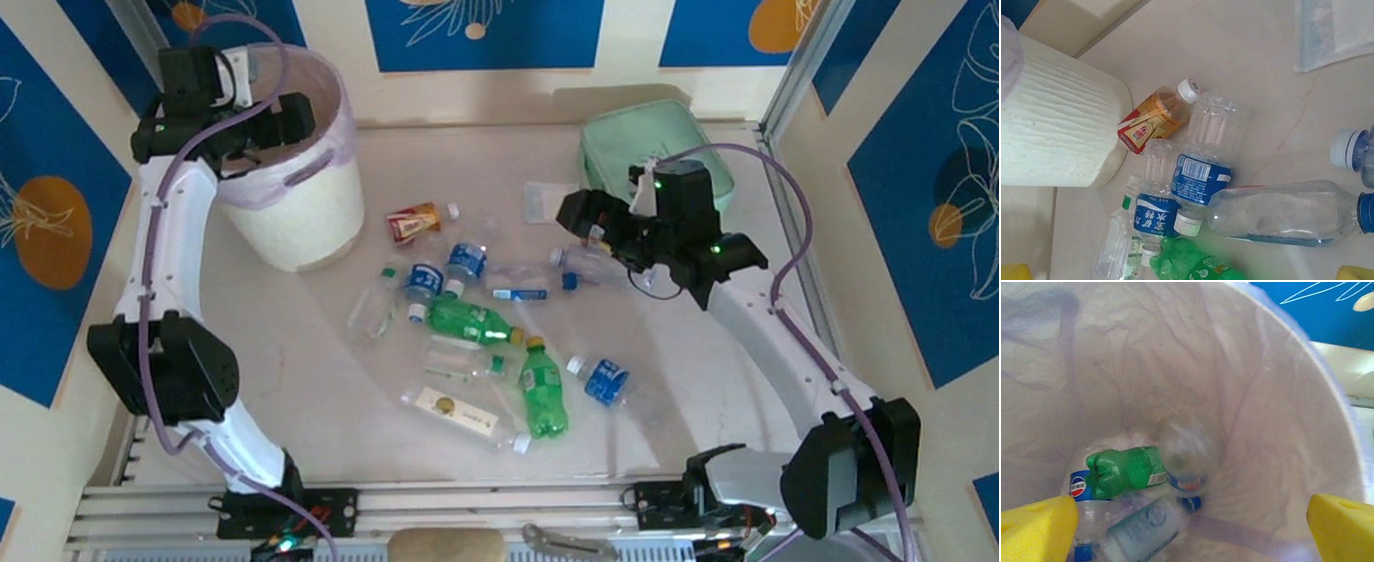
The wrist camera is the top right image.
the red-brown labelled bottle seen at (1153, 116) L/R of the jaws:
left
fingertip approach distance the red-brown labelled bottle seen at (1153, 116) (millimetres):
324
